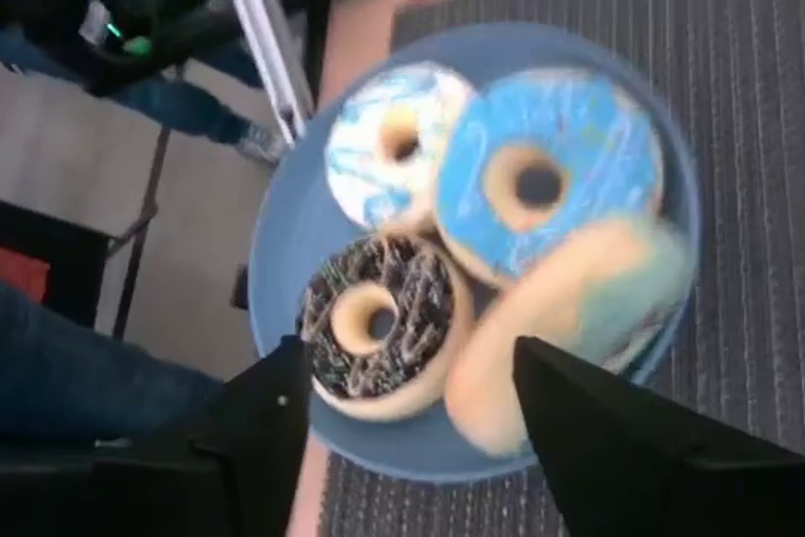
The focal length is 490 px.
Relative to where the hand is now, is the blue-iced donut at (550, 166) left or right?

right

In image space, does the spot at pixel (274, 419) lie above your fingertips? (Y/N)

N

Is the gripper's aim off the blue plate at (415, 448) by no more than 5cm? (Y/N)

N

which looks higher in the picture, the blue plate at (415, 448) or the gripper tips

the gripper tips

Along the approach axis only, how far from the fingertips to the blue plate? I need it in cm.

5.5

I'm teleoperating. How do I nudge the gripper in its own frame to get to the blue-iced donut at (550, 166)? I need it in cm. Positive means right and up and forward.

5.4, 3.1, 7.9

